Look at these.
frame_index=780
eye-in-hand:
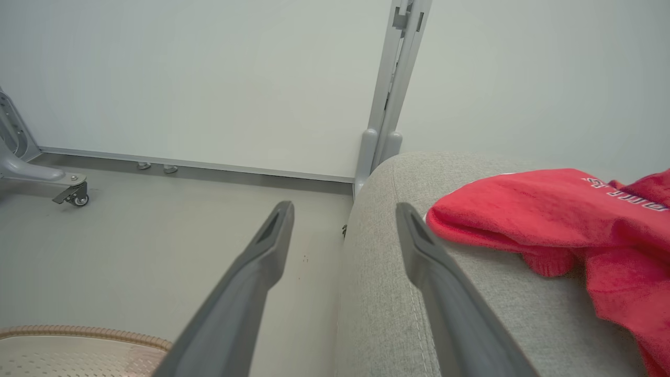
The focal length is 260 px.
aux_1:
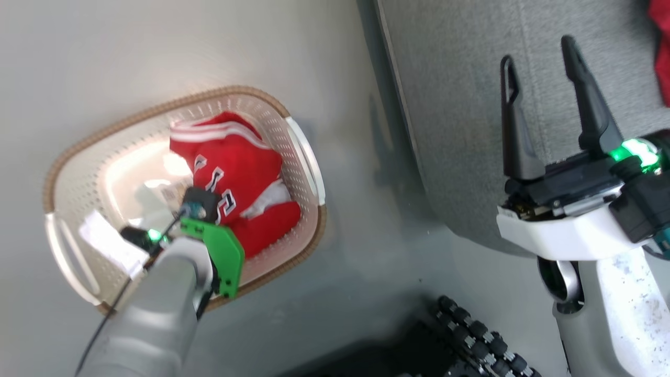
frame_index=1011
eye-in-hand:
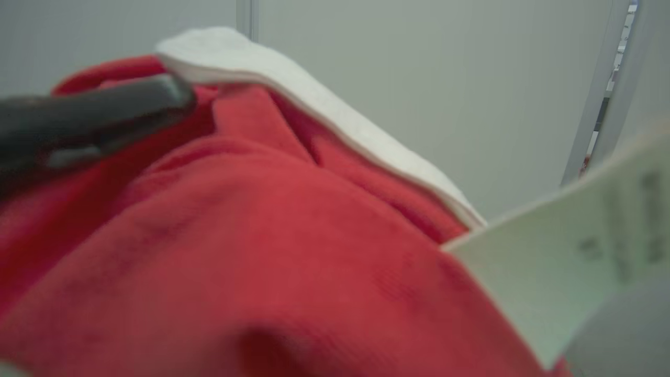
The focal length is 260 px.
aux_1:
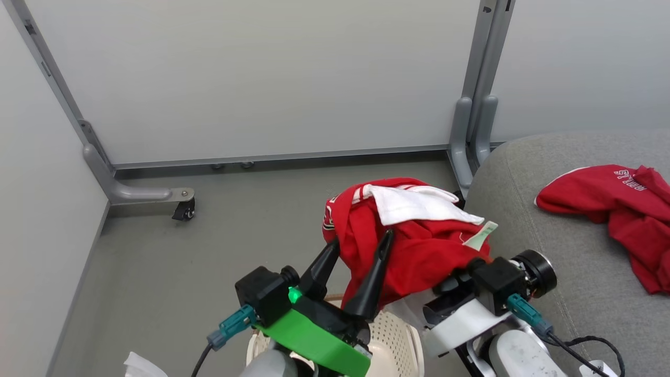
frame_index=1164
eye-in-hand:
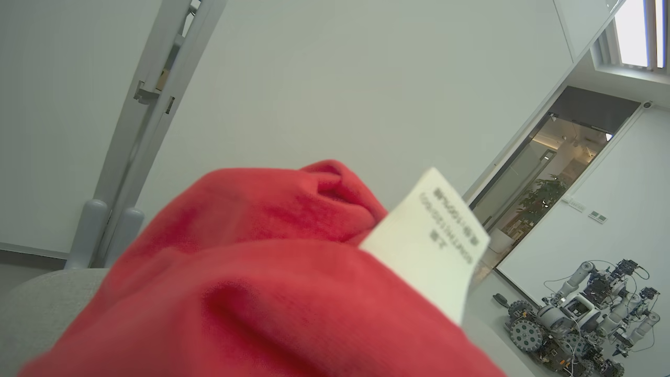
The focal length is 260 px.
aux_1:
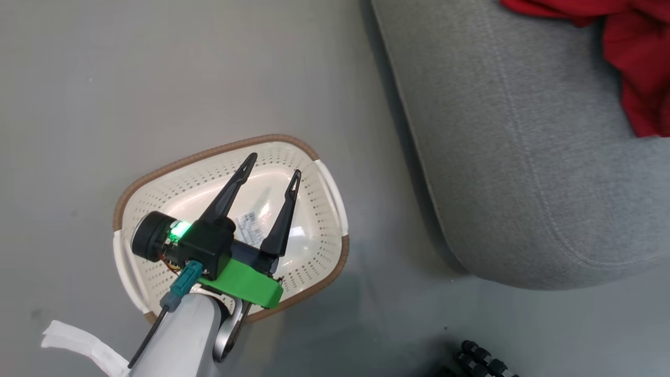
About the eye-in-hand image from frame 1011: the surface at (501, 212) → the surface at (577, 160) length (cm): 20
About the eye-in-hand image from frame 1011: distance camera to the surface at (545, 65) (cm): 57
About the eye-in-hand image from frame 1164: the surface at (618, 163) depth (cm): 292
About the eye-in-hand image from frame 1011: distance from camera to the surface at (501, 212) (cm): 67
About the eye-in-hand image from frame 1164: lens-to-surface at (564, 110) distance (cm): 352
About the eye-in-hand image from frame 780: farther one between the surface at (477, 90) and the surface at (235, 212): surface at (235, 212)
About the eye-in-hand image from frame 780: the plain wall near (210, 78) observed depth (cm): 60
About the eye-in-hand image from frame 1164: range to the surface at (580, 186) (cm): 316
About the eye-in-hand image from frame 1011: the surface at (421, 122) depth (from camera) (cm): 71
